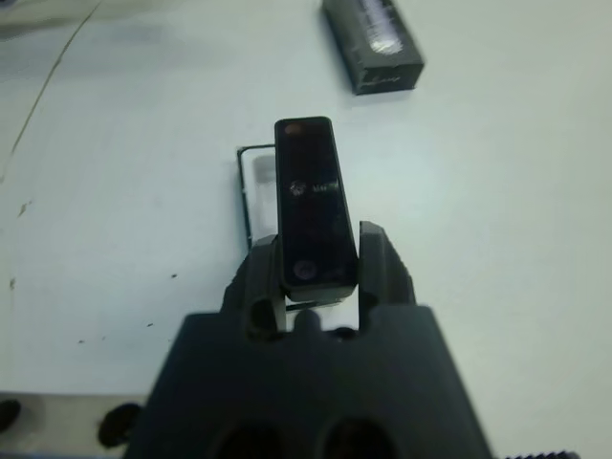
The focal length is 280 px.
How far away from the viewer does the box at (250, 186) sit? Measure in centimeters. 17.1
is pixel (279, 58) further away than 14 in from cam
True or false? false
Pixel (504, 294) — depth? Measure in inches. 7.4
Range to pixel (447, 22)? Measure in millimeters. 278
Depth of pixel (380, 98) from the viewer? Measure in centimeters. 23.3
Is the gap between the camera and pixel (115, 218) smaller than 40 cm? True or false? true
